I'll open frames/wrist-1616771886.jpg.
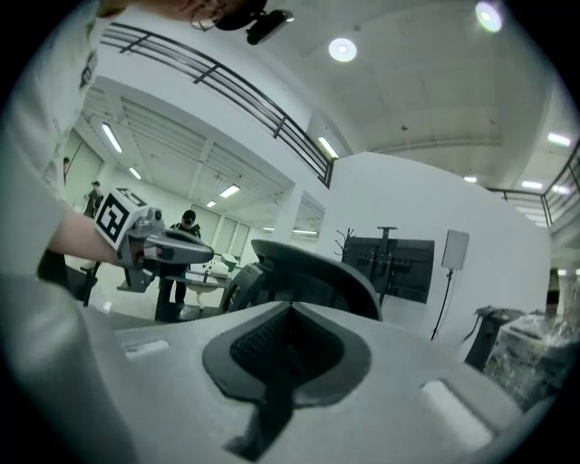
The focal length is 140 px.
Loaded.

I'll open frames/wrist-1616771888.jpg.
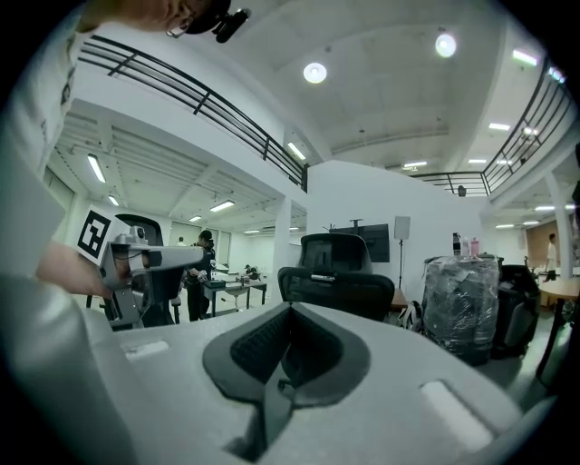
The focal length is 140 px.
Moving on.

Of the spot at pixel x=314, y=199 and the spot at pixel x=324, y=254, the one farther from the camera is the spot at pixel x=314, y=199.
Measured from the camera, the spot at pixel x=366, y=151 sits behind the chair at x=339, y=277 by 4.80 m.
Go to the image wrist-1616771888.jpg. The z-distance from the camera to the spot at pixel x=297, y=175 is 3.63 m.
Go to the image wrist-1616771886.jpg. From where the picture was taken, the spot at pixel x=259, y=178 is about 2.69 m away.
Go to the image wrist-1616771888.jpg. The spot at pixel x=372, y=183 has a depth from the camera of 2.63 m.
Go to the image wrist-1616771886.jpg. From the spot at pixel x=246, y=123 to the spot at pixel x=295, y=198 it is 1.32 m.
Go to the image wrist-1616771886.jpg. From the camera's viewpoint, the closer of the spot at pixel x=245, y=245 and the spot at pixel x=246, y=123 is the spot at pixel x=246, y=123.
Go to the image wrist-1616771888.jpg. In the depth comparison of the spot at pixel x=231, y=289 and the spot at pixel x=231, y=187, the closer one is the spot at pixel x=231, y=289.
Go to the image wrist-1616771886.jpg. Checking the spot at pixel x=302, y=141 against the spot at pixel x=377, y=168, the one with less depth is the spot at pixel x=377, y=168.
